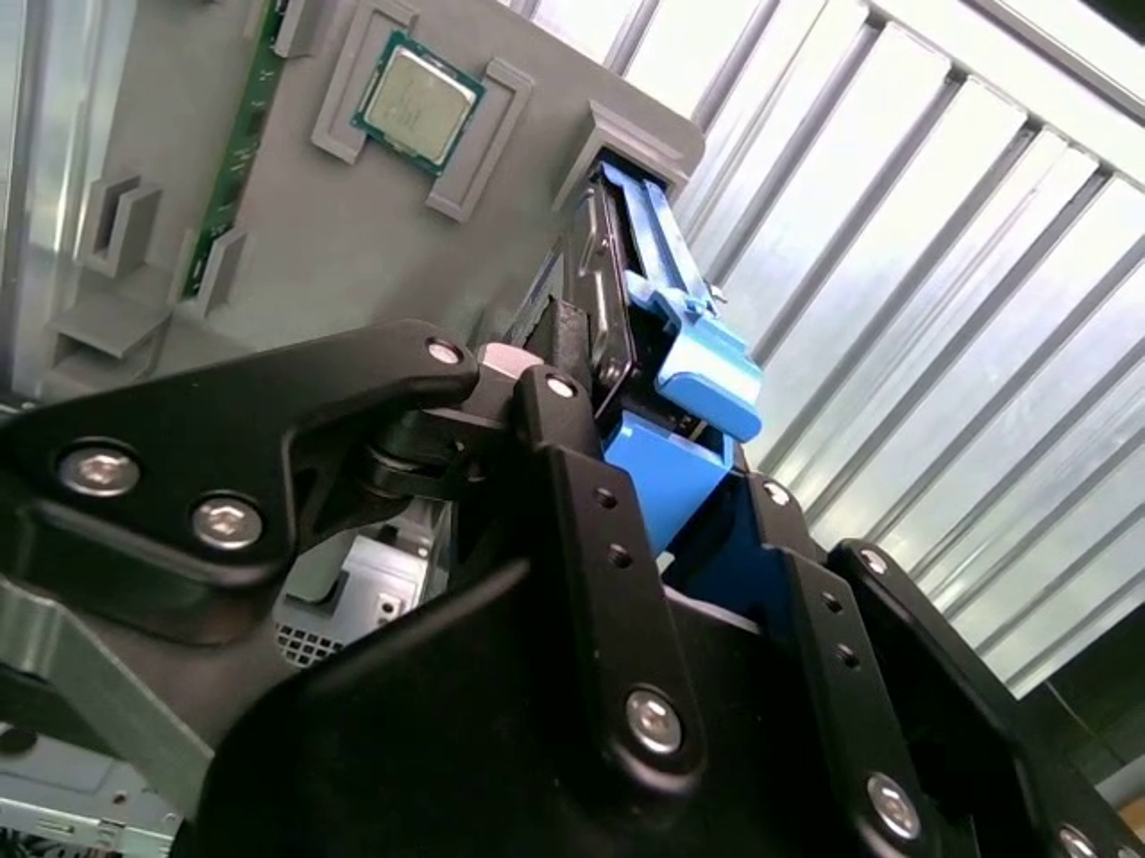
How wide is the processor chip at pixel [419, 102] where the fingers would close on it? 36 millimeters
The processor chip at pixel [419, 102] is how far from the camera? 257 millimeters
